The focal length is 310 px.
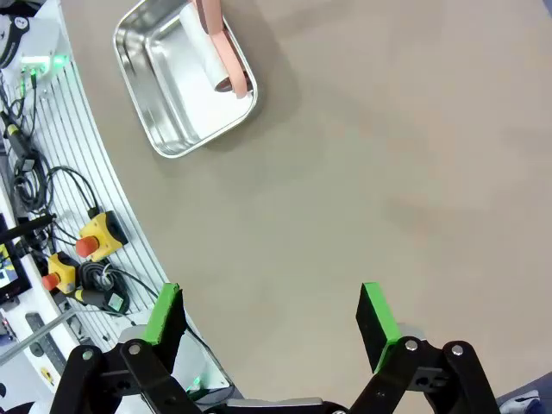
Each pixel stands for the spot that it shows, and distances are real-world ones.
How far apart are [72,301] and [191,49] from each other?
2.449 ft

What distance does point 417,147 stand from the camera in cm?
29.3

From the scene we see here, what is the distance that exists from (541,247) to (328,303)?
276 mm

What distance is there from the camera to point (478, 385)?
0.228 ft

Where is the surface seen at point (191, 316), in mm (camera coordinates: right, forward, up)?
(-121, 420, -148)

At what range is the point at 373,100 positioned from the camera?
0.293 metres

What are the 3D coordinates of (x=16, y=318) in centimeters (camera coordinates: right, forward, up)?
(-96.8, 82.8, -39.2)

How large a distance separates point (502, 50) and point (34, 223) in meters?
0.858

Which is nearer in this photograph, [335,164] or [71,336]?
[335,164]

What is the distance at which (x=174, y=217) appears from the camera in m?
0.385

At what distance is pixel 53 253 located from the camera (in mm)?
685

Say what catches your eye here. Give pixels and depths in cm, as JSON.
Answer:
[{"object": "pan", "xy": [185, 73], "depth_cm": 33.6}]

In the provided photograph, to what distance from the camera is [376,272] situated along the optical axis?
337mm

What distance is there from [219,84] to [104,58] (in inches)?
8.73

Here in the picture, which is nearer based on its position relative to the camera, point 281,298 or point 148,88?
point 148,88

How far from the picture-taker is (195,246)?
0.388 meters

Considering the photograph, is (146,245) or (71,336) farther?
(71,336)

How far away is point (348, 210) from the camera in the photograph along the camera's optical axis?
0.328m
